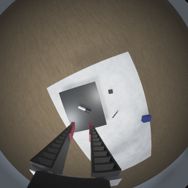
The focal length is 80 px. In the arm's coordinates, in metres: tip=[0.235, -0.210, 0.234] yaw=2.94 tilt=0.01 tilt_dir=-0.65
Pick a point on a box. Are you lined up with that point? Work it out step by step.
Box: at (86, 100)
Where the gripper would land: (86, 100)
Gap right in the picture: about -0.002 m
Gap up in the picture: about 0.000 m
Picture right, in the arm's axes = (cos(yaw), sin(yaw)) = (cos(2.94), sin(2.94)) = (-0.980, 0.200)
Picture up, in the arm's axes = (-sin(yaw), cos(yaw)) = (-0.200, -0.980)
Move = gap right * picture right + gap up * picture up = -0.002 * (-0.980, 0.200) + 0.000 * (-0.200, -0.980) = (0.002, 0.000) m
Goal = tip + move = (0.235, -0.210) + (0.002, 0.000) = (0.237, -0.210) m
Distance to move = sqrt(0.002^2 + 0.000^2) = 0.002 m
Lined up (within 0.02 m)? 0.002 < 0.02, so yes
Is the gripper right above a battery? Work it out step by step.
Battery: at (84, 109)
Where the gripper would land: (86, 100)
Gap right in the picture: about -0.010 m
Gap up in the picture: about -0.040 m
Picture right, in the arm's axes = (cos(yaw), sin(yaw)) = (cos(2.94), sin(2.94)) = (-0.980, 0.200)
Picture up, in the arm's axes = (-sin(yaw), cos(yaw)) = (-0.200, -0.980)
Move = gap right * picture right + gap up * picture up = -0.010 * (-0.980, 0.200) + (-0.040) * (-0.200, -0.980) = (0.018, 0.037) m
Goal = tip + move = (0.235, -0.210) + (0.018, 0.037) = (0.253, -0.173) m
Distance to move = sqrt(0.018^2 + 0.037^2) = 0.041 m
Lined up (within 0.02 m)? 0.041 >= 0.02, so no
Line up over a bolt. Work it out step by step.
Bolt: at (114, 115)
Where the gripper would land: (86, 100)
Gap right in the picture: about 0.160 m
Gap up in the picture: about -0.092 m
Picture right, in the arm's axes = (cos(yaw), sin(yaw)) = (cos(2.94), sin(2.94)) = (-0.980, 0.200)
Picture up, in the arm's axes = (-sin(yaw), cos(yaw)) = (-0.200, -0.980)
Move = gap right * picture right + gap up * picture up = 0.160 * (-0.980, 0.200) + (-0.092) * (-0.200, -0.980) = (-0.138, 0.122) m
Goal = tip + move = (0.235, -0.210) + (-0.138, 0.122) = (0.097, -0.088) m
Distance to move = sqrt((-0.138)^2 + 0.122^2) = 0.184 m
Lined up to begin with (within 0.02 m)? 0.184 >= 0.02, so no
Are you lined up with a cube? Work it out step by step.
Cube: at (110, 91)
Where the gripper would land: (86, 100)
Gap right in the picture: about 0.123 m
Gap up in the picture: about 0.047 m
Picture right, in the arm's axes = (cos(yaw), sin(yaw)) = (cos(2.94), sin(2.94)) = (-0.980, 0.200)
Picture up, in the arm's axes = (-sin(yaw), cos(yaw)) = (-0.200, -0.980)
Move = gap right * picture right + gap up * picture up = 0.123 * (-0.980, 0.200) + 0.047 * (-0.200, -0.980) = (-0.130, -0.021) m
Goal = tip + move = (0.235, -0.210) + (-0.130, -0.021) = (0.105, -0.231) m
Distance to move = sqrt((-0.130)^2 + (-0.021)^2) = 0.132 m
Lined up (within 0.02 m)? 0.132 >= 0.02, so no
